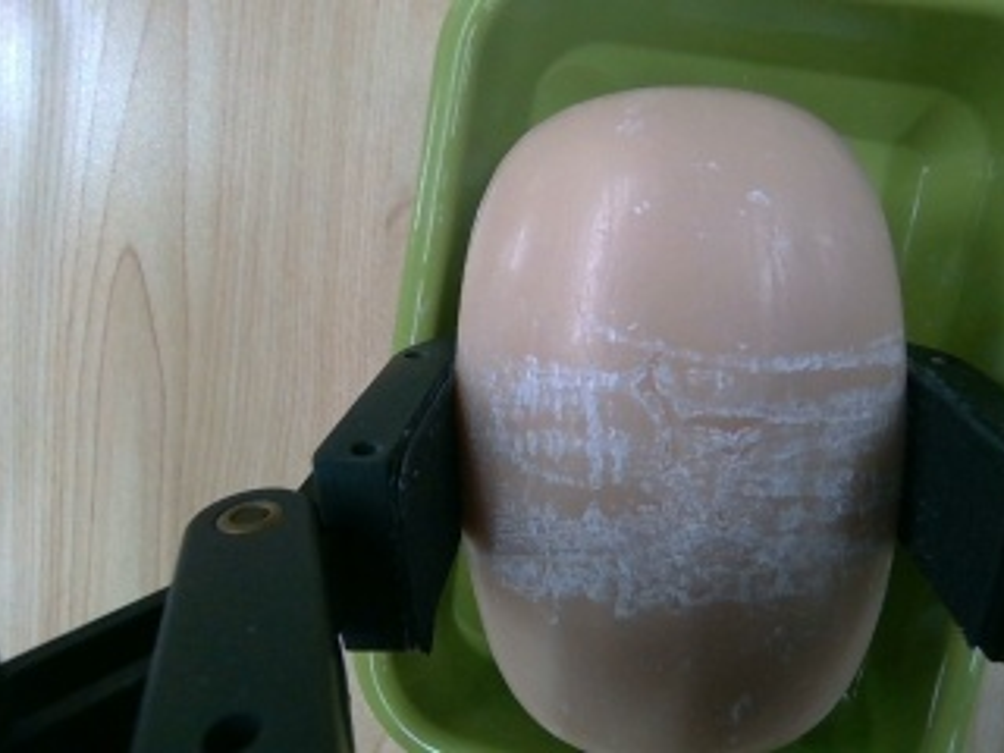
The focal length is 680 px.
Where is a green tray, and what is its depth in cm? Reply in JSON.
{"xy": [974, 89], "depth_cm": 9.5}
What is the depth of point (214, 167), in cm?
13.6
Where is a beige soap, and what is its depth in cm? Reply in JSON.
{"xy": [679, 368], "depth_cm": 6.5}
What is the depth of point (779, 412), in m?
0.067
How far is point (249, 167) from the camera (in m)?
0.135
